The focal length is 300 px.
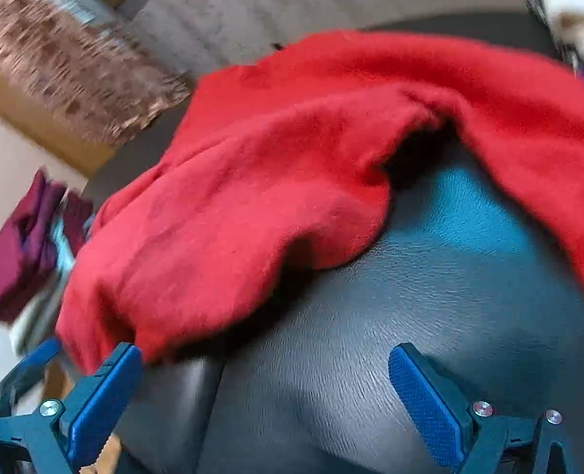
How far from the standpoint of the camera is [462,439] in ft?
0.177

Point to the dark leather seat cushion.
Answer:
(433,304)

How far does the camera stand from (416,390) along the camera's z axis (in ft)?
0.279

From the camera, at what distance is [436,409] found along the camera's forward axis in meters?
0.069

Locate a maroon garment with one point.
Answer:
(20,251)

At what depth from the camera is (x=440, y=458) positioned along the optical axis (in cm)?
6.0

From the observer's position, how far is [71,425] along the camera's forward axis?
0.161 feet

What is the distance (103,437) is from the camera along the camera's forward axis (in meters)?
0.061

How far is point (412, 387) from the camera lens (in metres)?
0.088

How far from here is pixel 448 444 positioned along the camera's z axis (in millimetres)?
58
